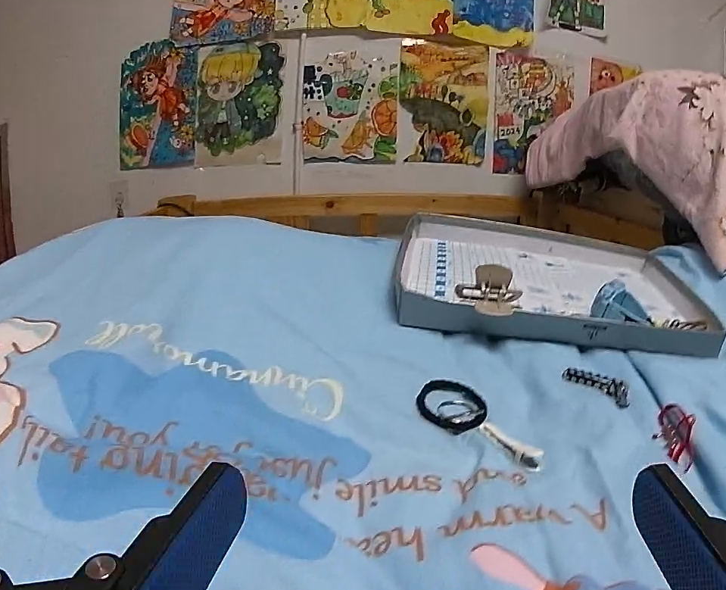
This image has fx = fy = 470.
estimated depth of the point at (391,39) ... 46.3 inches.
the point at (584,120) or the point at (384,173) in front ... The point at (584,120).
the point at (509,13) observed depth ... 45.5 inches.
